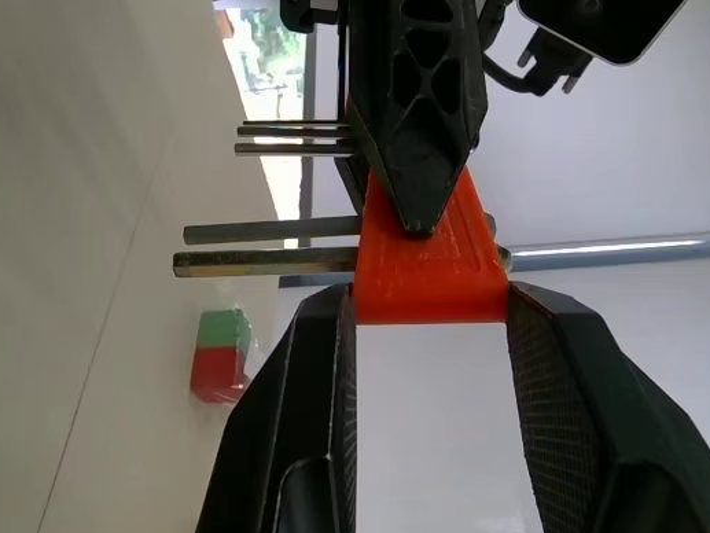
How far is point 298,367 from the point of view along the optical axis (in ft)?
0.231

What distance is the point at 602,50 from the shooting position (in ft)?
0.494

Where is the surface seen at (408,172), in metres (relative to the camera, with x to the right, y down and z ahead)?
(0.010, -0.018, 0.103)

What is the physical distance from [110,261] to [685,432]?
36.4 centimetres

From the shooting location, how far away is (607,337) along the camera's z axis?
0.073 metres

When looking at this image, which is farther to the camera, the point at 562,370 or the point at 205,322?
the point at 205,322

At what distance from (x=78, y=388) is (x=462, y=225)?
287 millimetres

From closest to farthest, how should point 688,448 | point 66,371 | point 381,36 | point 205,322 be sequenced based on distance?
1. point 688,448
2. point 381,36
3. point 66,371
4. point 205,322

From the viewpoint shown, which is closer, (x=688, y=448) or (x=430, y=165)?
(x=688, y=448)

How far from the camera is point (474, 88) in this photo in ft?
0.342

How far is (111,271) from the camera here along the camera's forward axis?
1.195 feet

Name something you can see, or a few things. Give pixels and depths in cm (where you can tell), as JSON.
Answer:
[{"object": "orange-red hex key holder", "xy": [431, 254], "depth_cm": 10.2}, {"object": "beige table", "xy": [40, 219]}, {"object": "red-and-green block", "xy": [219, 355], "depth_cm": 44.8}]

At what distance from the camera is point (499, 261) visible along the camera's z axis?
10.0 centimetres

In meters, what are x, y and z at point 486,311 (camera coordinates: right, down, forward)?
(0.023, 0.008, 0.096)

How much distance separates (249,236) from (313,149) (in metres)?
0.025

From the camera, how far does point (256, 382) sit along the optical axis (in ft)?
0.232

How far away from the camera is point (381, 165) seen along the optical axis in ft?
0.337

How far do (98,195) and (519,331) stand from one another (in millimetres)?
342
